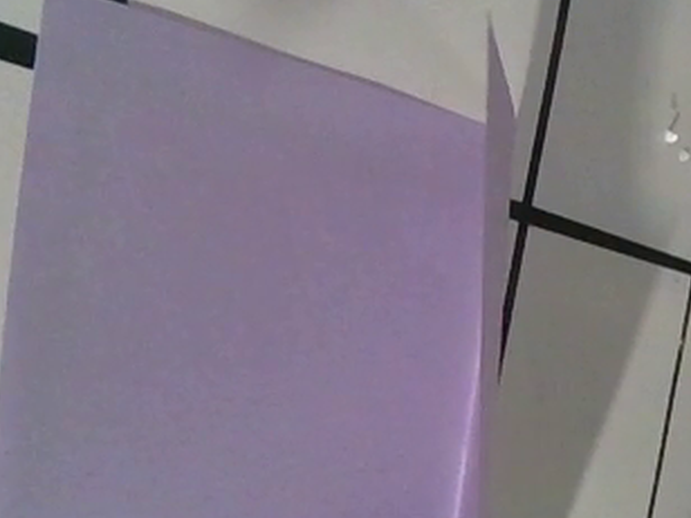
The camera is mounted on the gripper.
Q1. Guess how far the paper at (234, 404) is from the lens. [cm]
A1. 13.2 cm

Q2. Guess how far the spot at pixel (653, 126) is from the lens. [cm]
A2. 22.1 cm

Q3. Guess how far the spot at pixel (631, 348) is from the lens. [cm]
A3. 23.0 cm

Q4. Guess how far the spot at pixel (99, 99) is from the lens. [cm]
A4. 11.1 cm

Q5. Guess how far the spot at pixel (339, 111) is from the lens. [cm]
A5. 14.0 cm

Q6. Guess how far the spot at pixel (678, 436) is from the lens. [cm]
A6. 26.4 cm

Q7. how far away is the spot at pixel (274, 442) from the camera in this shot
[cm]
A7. 13.9 cm

